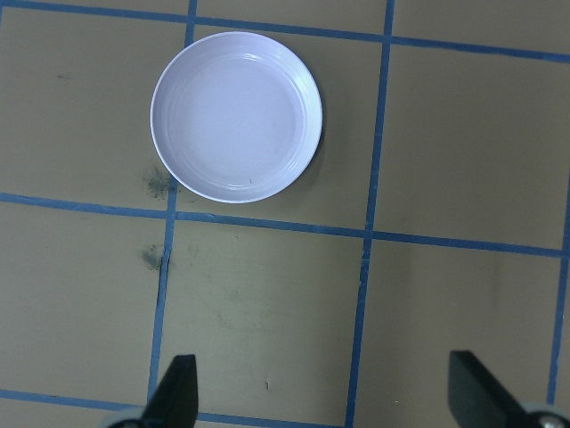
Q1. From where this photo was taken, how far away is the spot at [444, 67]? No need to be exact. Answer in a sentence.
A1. The spot at [444, 67] sits 50cm from the camera.

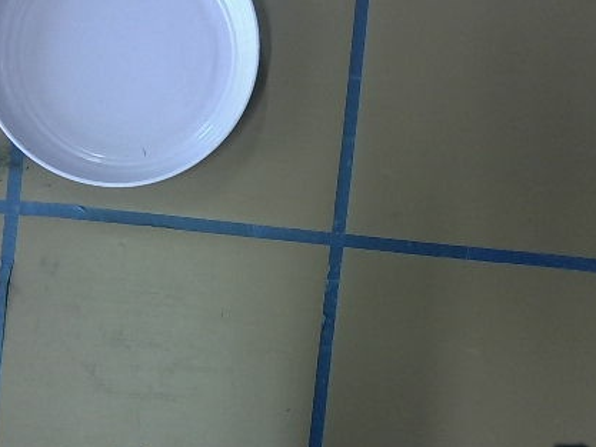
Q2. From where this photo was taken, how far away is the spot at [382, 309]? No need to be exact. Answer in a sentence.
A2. The spot at [382, 309] sits 49cm from the camera.

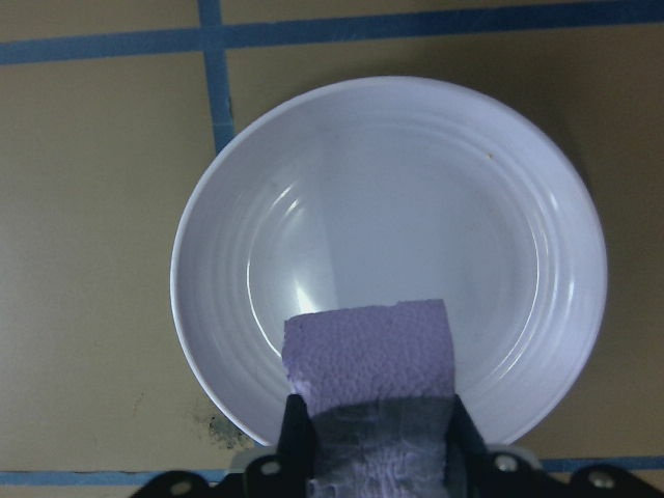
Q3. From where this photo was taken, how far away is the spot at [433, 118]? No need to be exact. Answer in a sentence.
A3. The spot at [433, 118] sits 21cm from the camera.

